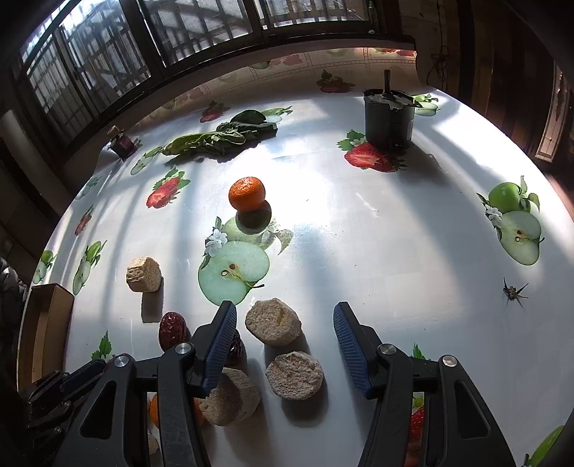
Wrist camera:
[request] How far is the spot at column 175, row 331 from where the picture was taken?
[reply] approx. 0.129 metres
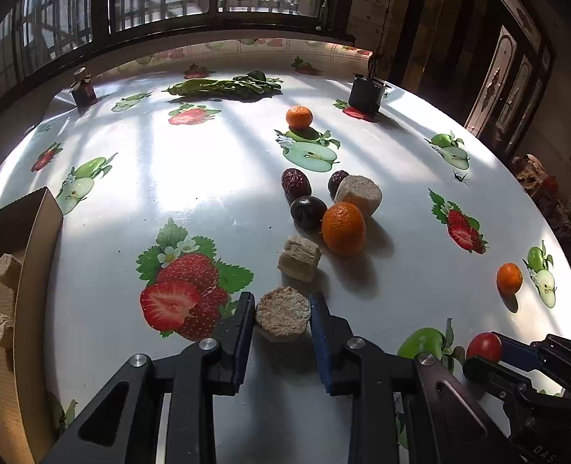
[request] How far is the larger beige cake near column 357, row 194 from where the picture was taken?
[reply] approx. 0.162 metres
